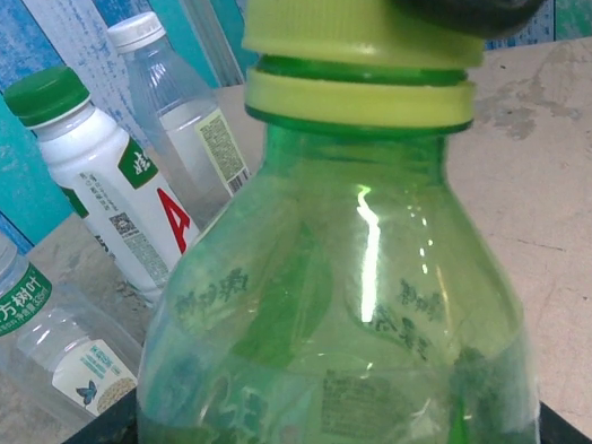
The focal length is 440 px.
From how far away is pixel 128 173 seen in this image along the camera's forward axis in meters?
0.277

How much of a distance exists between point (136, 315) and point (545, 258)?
13.02 inches

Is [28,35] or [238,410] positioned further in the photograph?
[28,35]

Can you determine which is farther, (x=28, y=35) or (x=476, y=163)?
(x=28, y=35)

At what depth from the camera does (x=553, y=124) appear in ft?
1.307

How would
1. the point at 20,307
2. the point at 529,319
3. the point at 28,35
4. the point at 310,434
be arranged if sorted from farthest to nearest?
the point at 28,35 → the point at 529,319 → the point at 20,307 → the point at 310,434

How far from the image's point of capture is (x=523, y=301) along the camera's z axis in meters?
0.271

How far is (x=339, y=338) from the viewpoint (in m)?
0.051

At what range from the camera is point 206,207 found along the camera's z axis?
1.380 ft

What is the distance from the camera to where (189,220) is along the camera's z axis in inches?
12.67

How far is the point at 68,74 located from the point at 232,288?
24.9 centimetres

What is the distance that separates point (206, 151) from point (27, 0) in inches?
15.44

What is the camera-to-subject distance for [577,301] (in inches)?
10.13

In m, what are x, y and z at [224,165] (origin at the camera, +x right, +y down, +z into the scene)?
(-0.063, -0.050, 0.396)

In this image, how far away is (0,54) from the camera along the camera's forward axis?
21.62 inches

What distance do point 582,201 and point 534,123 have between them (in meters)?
0.125

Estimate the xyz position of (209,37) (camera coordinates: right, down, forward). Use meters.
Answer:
(-0.156, -0.333, 0.805)

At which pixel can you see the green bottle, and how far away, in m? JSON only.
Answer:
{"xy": [344, 333], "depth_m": 0.052}
